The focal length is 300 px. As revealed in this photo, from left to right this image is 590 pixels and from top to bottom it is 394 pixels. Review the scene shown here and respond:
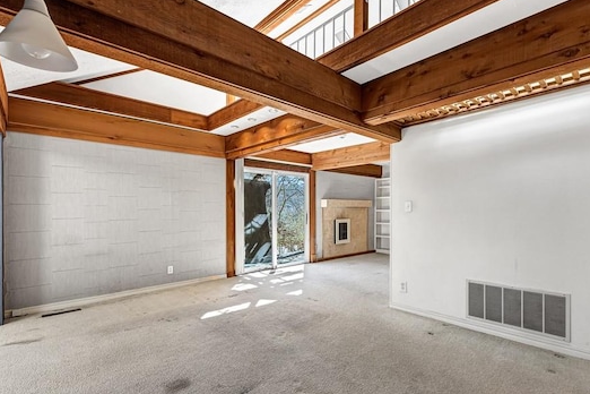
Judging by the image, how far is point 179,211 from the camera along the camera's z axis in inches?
198

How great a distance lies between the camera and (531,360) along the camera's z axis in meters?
2.37

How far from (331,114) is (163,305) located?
324cm

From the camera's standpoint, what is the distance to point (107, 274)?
432 centimetres

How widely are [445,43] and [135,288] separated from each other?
4.81m

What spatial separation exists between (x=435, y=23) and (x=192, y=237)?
4.50m

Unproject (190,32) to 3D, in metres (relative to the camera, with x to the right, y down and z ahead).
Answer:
(-0.60, -0.96, 1.88)

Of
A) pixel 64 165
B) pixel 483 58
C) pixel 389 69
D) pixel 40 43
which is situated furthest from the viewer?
pixel 64 165

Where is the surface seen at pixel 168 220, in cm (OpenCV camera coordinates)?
(-197, 38, 491)

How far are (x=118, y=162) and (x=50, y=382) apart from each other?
9.70 ft

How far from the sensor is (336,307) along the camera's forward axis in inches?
152

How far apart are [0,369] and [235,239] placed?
3.52 m

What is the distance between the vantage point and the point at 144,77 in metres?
3.95

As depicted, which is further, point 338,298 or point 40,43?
point 338,298

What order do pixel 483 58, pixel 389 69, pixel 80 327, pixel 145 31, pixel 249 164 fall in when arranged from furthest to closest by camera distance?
pixel 249 164 → pixel 80 327 → pixel 389 69 → pixel 483 58 → pixel 145 31

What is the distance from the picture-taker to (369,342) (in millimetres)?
2811

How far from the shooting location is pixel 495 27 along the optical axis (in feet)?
6.64

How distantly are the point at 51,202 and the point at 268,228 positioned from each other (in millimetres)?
3524

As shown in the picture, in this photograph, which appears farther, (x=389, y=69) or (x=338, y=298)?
(x=338, y=298)

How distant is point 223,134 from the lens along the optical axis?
5366 mm

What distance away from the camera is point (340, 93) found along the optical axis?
2765mm

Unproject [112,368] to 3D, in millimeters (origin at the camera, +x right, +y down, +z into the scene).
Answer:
(-1445, 1370, 2449)

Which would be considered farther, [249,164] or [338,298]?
[249,164]
